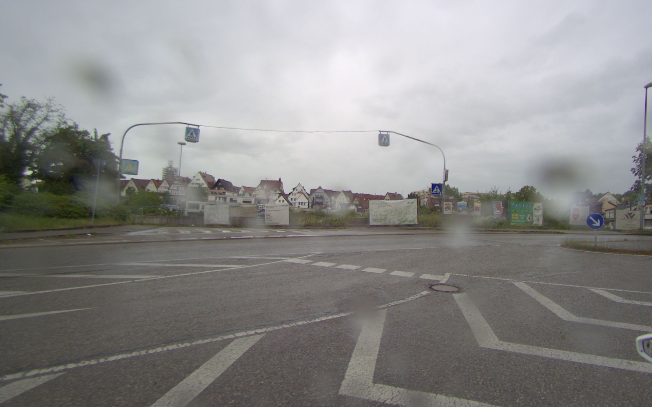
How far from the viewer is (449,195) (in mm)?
23913

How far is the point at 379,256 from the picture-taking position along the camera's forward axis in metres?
9.34

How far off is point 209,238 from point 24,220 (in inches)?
313

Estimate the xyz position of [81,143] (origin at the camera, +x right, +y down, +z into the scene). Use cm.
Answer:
(-1599, -387, 2163)

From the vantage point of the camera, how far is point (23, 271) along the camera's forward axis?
6600mm

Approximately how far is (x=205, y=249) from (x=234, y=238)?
2.73 meters

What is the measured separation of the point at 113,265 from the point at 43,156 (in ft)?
65.6

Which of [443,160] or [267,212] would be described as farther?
[267,212]

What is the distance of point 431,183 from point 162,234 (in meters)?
18.0

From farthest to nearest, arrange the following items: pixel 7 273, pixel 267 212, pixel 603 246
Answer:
pixel 267 212, pixel 603 246, pixel 7 273

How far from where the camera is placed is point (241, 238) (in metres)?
12.8

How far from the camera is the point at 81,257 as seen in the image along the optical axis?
8.29 metres

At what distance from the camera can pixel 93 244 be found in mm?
10455

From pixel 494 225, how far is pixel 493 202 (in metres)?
1.69

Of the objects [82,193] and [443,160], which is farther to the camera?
[443,160]

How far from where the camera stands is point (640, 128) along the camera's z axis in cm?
2325

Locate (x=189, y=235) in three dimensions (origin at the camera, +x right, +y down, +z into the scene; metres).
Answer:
(-5.37, 1.11, 12.95)

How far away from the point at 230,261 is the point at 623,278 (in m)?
8.62

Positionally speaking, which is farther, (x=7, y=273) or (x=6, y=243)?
(x=6, y=243)

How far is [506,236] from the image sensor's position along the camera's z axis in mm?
15105

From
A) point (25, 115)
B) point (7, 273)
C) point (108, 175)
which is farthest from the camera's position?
point (108, 175)

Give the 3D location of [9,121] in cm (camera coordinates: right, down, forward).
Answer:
(-1655, -421, 1735)

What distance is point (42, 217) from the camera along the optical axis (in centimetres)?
1448
